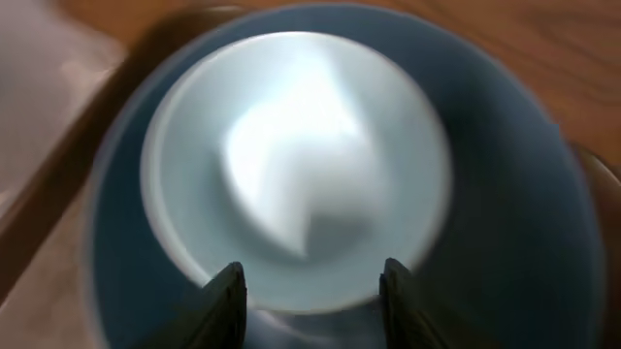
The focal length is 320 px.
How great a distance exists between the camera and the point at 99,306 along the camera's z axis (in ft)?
0.357

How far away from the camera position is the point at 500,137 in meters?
0.157

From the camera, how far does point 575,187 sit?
13.7cm

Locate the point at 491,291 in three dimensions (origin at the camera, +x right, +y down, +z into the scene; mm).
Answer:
(89, 57, 151)

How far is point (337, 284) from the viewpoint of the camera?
0.521ft

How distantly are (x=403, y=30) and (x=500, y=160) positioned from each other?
3.25 inches

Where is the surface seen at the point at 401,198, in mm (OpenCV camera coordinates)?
(49, 13, 164)

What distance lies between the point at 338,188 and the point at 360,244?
0.033 meters

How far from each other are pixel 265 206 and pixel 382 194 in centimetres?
6.4

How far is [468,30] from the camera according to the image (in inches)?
8.87

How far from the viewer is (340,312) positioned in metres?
0.158

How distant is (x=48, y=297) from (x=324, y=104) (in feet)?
0.553

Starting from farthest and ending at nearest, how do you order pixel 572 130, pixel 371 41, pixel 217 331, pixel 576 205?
1. pixel 572 130
2. pixel 371 41
3. pixel 576 205
4. pixel 217 331

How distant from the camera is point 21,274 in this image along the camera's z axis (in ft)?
0.499

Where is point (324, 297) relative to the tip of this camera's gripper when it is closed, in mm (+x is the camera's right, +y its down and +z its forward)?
(9, 27, 61)

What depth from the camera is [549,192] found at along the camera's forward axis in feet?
0.470

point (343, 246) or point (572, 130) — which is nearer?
point (343, 246)

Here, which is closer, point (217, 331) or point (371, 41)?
point (217, 331)

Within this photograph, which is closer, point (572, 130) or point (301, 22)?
point (301, 22)

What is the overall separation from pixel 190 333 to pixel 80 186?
0.148 meters

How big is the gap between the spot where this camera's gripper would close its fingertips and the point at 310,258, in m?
0.071

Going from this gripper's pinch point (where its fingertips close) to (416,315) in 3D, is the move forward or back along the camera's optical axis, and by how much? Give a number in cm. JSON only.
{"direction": "back", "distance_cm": 2.9}

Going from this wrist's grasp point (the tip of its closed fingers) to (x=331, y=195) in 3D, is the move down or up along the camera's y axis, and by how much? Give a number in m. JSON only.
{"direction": "up", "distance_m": 0.023}

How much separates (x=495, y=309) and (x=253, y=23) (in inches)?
7.00

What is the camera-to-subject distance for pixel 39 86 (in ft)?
0.598

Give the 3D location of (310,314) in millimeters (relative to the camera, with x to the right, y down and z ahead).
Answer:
(2, 70, 156)

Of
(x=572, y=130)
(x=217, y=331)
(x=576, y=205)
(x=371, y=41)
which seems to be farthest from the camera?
(x=572, y=130)
